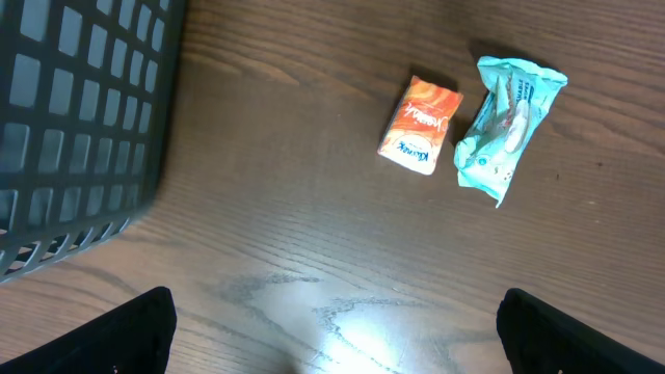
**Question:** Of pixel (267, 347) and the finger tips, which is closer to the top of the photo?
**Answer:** The finger tips.

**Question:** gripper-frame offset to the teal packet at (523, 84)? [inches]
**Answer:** Right: 6.0 in, up: 1.1 in and forward: 8.2 in.

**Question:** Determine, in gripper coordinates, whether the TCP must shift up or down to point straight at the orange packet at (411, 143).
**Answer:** Down.

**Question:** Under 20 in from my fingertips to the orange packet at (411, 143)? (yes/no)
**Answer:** Yes.

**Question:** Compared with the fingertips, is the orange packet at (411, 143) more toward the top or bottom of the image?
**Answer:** Top.

